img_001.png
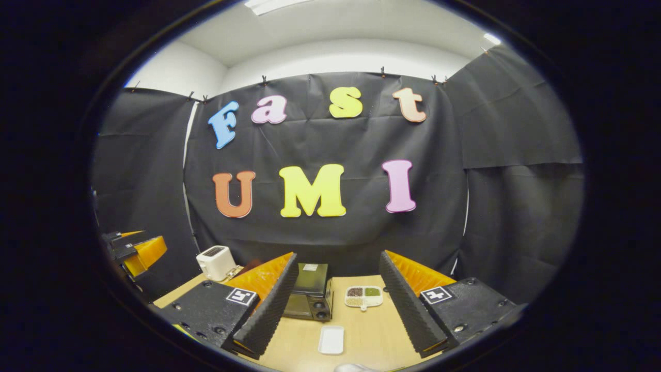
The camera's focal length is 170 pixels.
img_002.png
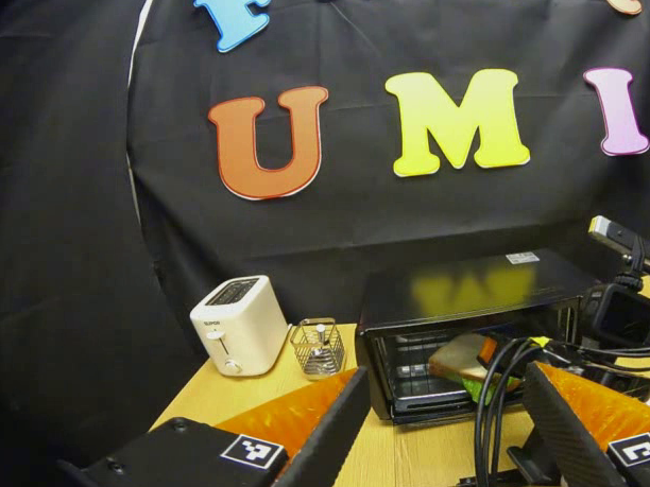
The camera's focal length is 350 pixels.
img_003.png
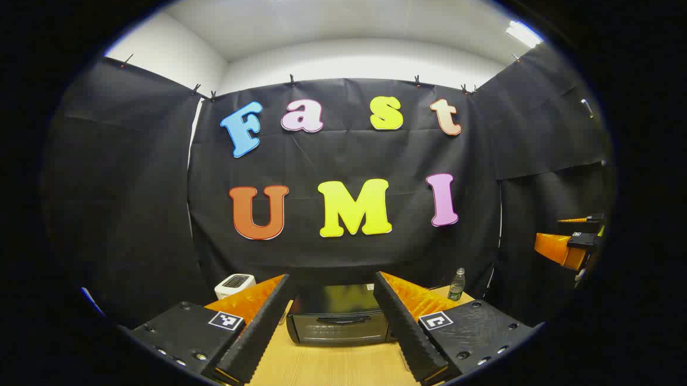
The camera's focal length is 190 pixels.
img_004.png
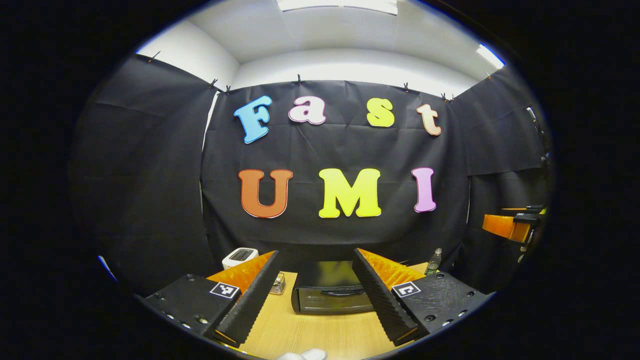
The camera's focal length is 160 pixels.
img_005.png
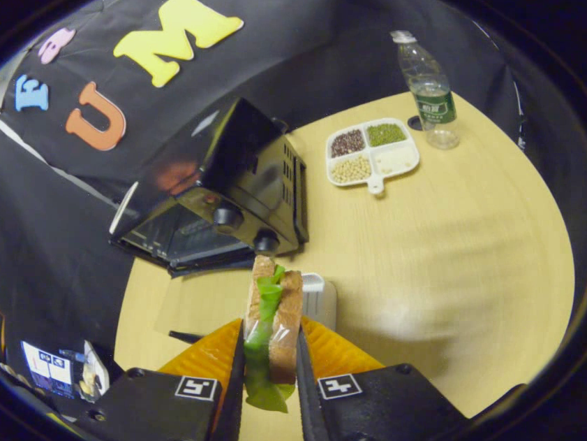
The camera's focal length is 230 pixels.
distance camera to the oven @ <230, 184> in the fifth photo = 0.232 meters
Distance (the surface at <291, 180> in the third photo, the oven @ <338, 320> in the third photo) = 0.657 meters
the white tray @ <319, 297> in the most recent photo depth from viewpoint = 0.238 meters
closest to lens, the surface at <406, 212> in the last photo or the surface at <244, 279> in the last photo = The surface at <406, 212> in the last photo
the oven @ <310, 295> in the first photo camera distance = 0.393 meters
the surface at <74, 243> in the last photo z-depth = 0.628 meters
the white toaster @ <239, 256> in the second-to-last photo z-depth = 0.544 meters
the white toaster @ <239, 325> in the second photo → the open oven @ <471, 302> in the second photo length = 0.370 meters
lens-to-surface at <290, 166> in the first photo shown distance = 0.888 meters
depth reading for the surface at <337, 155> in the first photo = 0.879 meters
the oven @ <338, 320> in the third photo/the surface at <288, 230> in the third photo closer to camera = The oven @ <338, 320> in the third photo
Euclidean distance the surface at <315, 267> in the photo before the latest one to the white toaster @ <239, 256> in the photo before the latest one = 0.327 meters
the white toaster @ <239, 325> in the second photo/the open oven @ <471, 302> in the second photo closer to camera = The open oven
